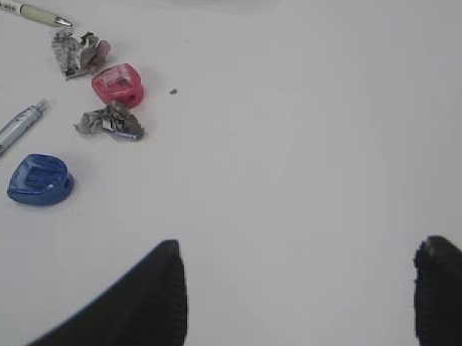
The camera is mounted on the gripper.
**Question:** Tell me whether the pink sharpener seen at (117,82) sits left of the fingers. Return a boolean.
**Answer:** true

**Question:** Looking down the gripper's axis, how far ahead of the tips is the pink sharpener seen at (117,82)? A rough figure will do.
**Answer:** 0.32 meters or so.

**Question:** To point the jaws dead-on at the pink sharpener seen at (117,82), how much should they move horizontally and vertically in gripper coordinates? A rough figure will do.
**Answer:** The in-plane displacement from the gripper axis to the pink sharpener seen at (117,82) amounts to 0.15 meters left and 0.05 meters down.

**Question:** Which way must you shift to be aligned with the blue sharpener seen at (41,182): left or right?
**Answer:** My answer: left.

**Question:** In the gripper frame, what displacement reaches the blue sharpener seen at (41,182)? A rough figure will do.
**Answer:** Go 0.18 meters left, 0.10 meters down and 0.23 meters forward.

